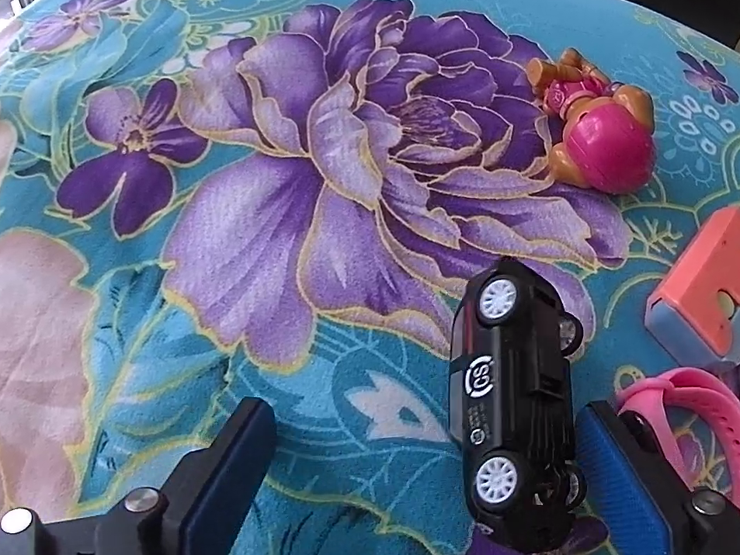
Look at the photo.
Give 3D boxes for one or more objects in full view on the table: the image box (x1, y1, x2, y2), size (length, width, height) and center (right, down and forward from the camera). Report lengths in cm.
- black toy car: [449, 258, 585, 553]; [7.0, 3.2, 3.2]; [3.6, 3.5, 11.3] cm

